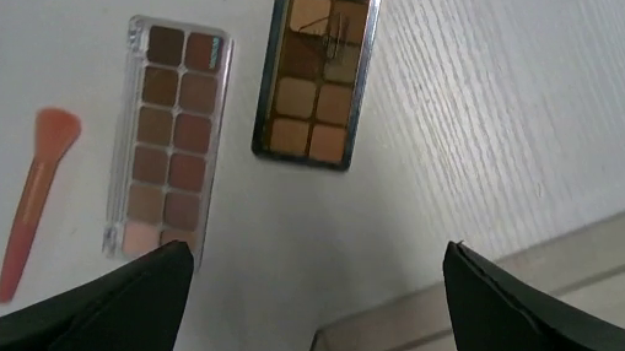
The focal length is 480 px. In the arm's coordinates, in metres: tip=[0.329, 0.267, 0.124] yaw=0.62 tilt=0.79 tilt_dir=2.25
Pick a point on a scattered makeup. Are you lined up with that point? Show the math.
Scattered makeup: pixel (179, 60)
Going straight down, the gripper lands at: (336, 212)
Error right in the picture ≈ -0.081 m
Error up in the picture ≈ 0.079 m
Picture right, in the arm's axes = (cos(yaw), sin(yaw)) = (cos(0.62), sin(0.62)) = (0.814, 0.581)
Picture up, in the arm's axes = (-sin(yaw), cos(yaw)) = (-0.581, 0.814)
Move = error right * picture right + error up * picture up = -0.081 * (0.814, 0.581) + 0.079 * (-0.581, 0.814) = (-0.112, 0.017) m
Target = tip + move = (0.329, 0.267) + (-0.112, 0.017) = (0.217, 0.284) m
Distance to move = sqrt((-0.112)^2 + 0.017^2) = 0.113 m
Lined up (within 0.02 m)? 0.113 >= 0.02, so no
